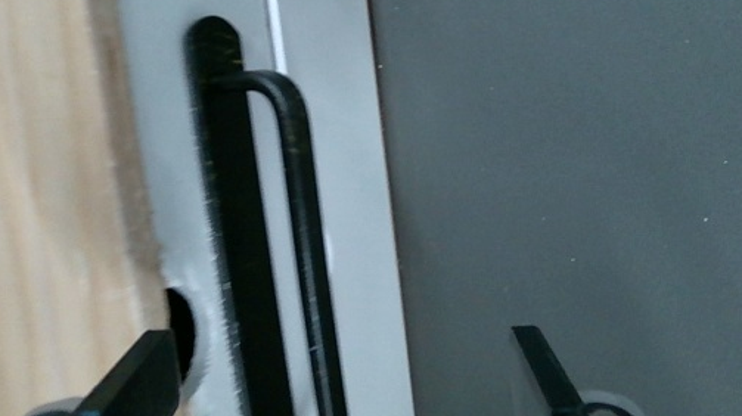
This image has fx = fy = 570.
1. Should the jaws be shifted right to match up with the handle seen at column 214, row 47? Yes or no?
no
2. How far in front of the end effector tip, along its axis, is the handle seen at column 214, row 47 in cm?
5.1 cm
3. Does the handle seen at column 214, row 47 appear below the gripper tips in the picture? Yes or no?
no
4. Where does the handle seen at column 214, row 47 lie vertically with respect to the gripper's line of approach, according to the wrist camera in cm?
up: 9.5 cm
